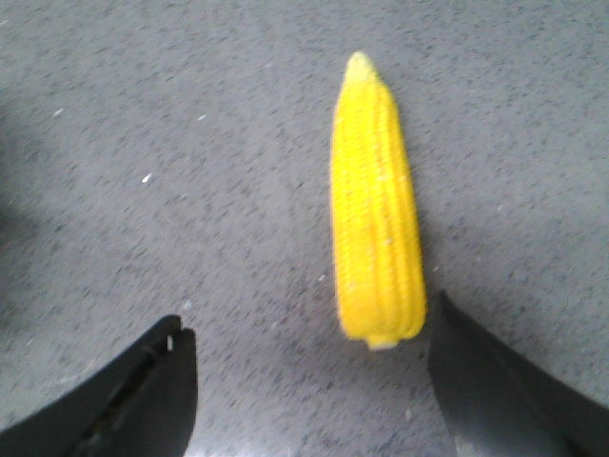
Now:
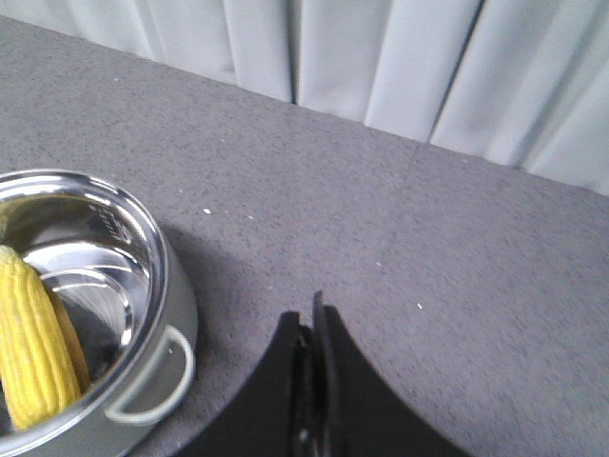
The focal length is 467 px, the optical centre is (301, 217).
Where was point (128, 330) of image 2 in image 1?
out of view
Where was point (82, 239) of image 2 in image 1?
out of view
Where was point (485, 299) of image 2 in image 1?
[364, 29]
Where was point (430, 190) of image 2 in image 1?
out of view
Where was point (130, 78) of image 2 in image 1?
out of view
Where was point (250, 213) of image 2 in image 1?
[0, 18]
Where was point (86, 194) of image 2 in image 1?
out of view
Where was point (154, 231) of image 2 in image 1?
out of view
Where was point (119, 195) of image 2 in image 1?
out of view
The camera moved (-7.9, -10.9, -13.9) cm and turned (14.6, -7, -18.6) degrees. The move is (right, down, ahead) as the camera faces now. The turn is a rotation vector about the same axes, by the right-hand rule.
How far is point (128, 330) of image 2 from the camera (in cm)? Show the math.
Same point in image 1: out of view, so can't triangulate
Depth by eye ≈ 43.3 cm
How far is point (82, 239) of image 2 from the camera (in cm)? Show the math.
Same point in image 1: out of view, so can't triangulate
Depth by eye ≈ 46.0 cm
